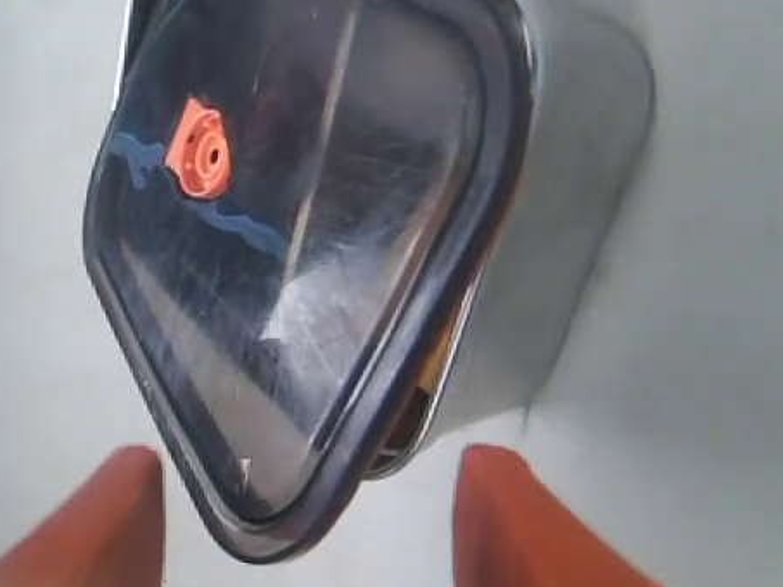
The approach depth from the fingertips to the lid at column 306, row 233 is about 118mm.
